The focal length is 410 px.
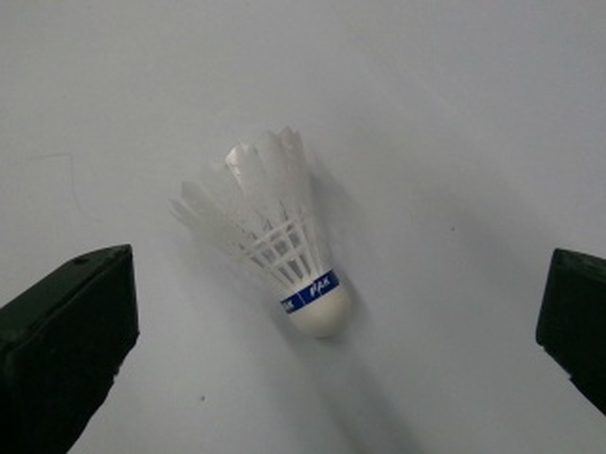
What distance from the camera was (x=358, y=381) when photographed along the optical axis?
169 mm

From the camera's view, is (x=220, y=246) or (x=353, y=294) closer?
(x=220, y=246)

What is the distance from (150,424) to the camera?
0.538 ft

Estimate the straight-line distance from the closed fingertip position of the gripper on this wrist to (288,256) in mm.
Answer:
48

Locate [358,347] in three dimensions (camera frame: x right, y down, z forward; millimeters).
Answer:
(24, 51, 174)

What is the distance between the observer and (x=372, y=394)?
0.546 ft

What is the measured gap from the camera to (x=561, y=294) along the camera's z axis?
7.9cm

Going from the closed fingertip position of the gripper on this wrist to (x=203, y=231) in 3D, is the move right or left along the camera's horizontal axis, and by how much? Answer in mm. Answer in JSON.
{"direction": "left", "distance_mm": 45}

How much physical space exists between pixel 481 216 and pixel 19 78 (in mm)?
272

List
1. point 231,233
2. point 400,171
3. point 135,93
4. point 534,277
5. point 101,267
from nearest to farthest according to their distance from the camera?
point 101,267 < point 231,233 < point 534,277 < point 400,171 < point 135,93

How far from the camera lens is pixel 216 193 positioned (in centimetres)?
15.0

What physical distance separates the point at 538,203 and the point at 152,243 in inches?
7.31

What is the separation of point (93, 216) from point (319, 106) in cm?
13.0

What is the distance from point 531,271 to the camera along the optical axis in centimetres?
18.4

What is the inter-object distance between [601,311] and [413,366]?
0.355 feet

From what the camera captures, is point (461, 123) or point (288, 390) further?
point (461, 123)

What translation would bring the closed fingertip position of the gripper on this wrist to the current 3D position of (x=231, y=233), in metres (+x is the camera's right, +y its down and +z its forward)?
(-0.034, -0.004, 0.044)

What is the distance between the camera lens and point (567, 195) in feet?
0.653

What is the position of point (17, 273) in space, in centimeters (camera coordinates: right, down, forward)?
(-13.6, 2.2, 19.3)

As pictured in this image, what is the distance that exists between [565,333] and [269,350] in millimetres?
120

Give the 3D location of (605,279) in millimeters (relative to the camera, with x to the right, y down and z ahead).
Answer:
(51, 9, 70)

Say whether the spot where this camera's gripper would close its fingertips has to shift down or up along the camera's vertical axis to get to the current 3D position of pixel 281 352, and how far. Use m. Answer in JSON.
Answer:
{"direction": "down", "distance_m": 0.047}

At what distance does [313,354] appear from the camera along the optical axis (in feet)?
0.570

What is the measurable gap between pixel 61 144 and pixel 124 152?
0.037 m

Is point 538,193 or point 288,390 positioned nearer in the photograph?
point 288,390

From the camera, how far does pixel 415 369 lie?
6.67 inches

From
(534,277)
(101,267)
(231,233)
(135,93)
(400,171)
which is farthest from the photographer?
(135,93)
